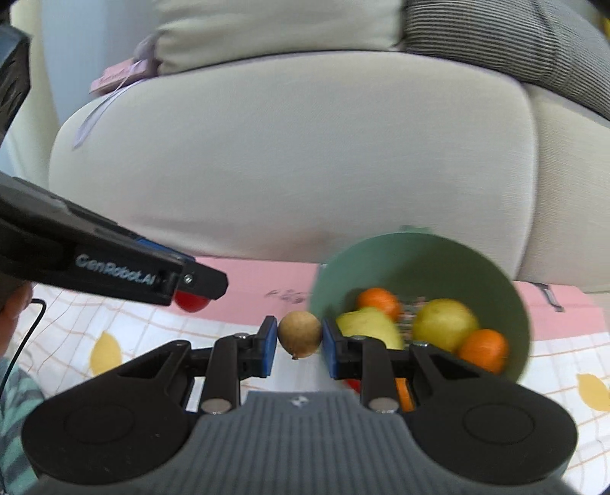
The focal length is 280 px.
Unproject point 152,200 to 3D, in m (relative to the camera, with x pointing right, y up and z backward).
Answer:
(-0.242, 0.093, -0.417)

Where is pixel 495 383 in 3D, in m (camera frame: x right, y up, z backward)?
(0.051, -0.033, -0.056)

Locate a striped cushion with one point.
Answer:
[514, 42]

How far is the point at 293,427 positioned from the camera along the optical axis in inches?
1.95

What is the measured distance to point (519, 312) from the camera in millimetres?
193

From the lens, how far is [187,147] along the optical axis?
0.374 meters

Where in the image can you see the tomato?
(192, 302)

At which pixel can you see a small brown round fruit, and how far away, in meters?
[299,334], 0.136 meters

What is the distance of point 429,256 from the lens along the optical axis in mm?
283

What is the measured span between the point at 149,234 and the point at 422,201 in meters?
0.431

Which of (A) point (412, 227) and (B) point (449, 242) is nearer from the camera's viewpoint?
(B) point (449, 242)

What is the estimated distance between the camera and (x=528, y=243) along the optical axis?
0.313m

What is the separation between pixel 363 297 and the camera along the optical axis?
0.908 ft

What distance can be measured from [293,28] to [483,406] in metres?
0.447

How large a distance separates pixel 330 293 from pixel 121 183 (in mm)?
414

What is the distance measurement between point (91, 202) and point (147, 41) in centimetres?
35.8

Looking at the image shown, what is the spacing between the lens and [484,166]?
294 mm

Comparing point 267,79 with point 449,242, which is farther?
point 267,79

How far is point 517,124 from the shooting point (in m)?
0.267

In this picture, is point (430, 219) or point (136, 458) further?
point (430, 219)
